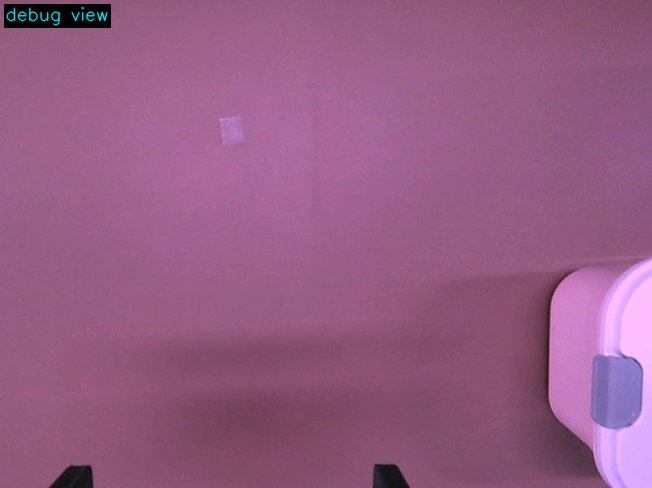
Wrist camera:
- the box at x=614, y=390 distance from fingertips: 0.416 m
